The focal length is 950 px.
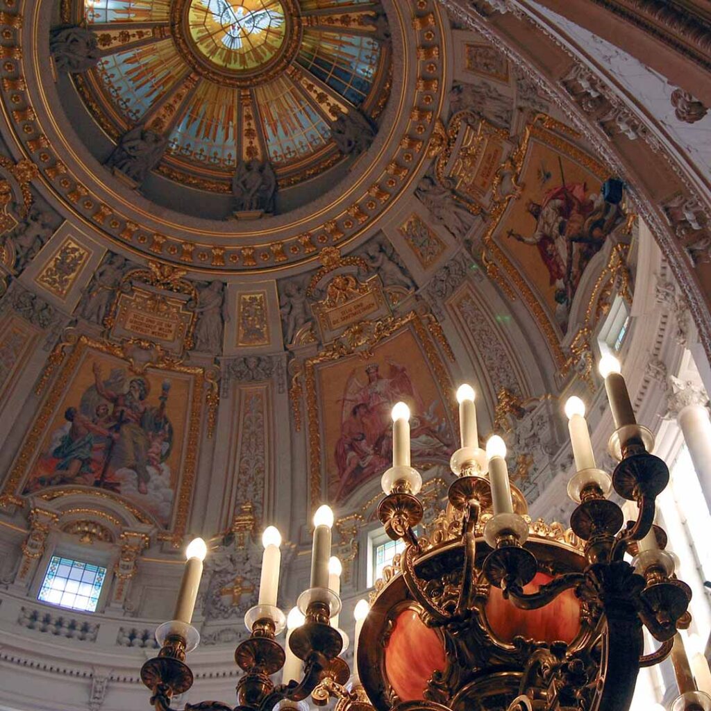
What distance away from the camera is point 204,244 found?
1516 centimetres

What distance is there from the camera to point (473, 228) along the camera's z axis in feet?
44.9

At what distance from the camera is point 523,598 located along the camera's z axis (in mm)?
4242

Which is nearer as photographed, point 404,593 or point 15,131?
point 404,593

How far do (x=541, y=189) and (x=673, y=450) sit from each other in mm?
4760

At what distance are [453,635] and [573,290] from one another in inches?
325

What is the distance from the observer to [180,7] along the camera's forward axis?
1500 centimetres

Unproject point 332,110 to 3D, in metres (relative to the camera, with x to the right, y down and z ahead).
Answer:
(-0.36, -3.97, 15.41)

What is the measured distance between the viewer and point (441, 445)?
44.1 ft

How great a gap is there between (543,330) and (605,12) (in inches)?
326

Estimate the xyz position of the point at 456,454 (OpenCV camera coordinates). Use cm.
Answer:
(58, 57, 548)

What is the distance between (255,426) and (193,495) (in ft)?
4.65

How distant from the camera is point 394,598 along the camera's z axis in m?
5.21

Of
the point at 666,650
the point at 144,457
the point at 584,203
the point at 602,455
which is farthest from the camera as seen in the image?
the point at 144,457

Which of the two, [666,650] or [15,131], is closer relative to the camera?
[666,650]

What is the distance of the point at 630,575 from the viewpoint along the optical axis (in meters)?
4.09

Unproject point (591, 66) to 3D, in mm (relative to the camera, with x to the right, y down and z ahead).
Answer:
(1384, -1697, 5598)

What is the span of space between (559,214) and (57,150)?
7442 millimetres

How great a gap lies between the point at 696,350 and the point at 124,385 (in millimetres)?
9471

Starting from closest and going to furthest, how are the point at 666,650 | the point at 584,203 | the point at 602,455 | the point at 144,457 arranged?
1. the point at 666,650
2. the point at 602,455
3. the point at 584,203
4. the point at 144,457

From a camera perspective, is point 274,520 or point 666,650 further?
point 274,520

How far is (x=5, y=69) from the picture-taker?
44.7 feet

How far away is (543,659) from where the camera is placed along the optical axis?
14.6ft
